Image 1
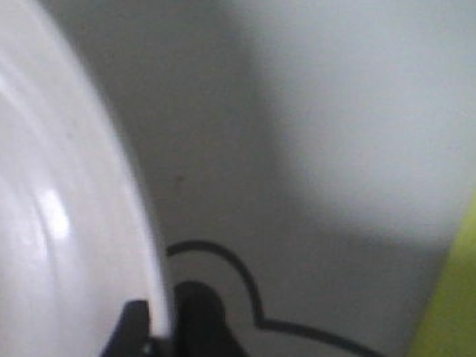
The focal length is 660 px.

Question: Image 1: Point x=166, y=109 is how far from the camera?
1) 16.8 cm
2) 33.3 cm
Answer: 1) 16.8 cm

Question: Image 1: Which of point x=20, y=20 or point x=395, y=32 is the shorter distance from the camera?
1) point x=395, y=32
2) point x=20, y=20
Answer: 2) point x=20, y=20

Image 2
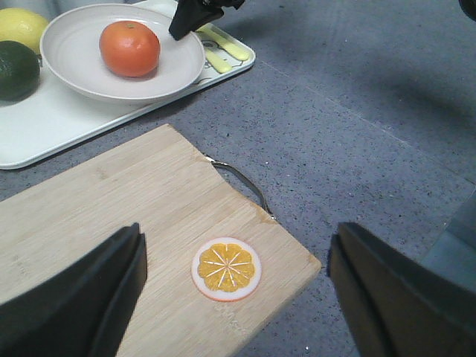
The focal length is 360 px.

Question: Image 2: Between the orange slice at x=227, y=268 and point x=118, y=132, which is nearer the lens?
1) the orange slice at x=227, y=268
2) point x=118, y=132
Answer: 1) the orange slice at x=227, y=268

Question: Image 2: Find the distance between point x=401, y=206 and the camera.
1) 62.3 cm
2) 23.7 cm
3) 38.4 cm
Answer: 3) 38.4 cm

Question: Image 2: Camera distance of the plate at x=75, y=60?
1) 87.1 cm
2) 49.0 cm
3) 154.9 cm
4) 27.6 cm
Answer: 2) 49.0 cm

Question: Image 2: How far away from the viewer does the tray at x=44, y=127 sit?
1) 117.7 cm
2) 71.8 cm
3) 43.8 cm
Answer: 3) 43.8 cm

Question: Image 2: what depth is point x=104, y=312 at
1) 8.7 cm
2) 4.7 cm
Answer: 1) 8.7 cm

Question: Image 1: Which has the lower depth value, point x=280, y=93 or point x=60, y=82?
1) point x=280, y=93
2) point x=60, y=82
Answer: 2) point x=60, y=82

